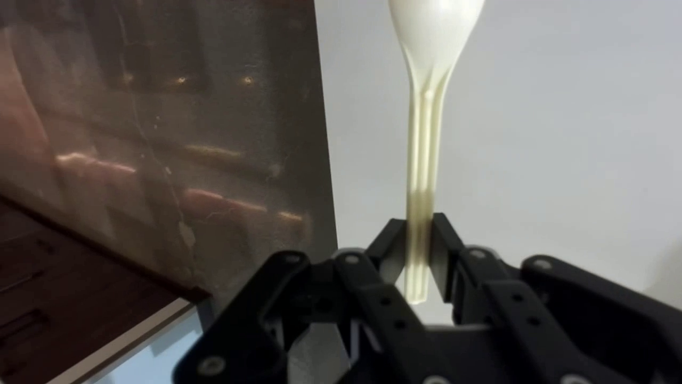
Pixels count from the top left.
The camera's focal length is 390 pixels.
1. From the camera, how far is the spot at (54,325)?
2.00 m
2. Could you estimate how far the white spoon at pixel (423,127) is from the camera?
0.14 m
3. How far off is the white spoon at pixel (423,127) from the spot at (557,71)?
0.08 m
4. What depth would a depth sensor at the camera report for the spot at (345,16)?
0.22 m
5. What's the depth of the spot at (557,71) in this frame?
0.17 m
